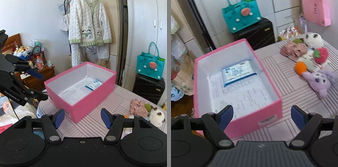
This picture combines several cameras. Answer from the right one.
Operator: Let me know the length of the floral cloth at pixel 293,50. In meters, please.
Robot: 0.101 meters.
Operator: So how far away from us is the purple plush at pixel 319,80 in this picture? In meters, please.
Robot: 0.347 meters.
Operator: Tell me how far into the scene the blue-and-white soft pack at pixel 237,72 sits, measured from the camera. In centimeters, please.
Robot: 46.1 centimeters.
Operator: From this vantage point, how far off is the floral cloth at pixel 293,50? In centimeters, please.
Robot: 43.2 centimeters.
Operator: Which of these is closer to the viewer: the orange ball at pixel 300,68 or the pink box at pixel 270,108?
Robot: The pink box.
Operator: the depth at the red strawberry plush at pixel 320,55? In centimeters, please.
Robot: 38.9 centimeters.
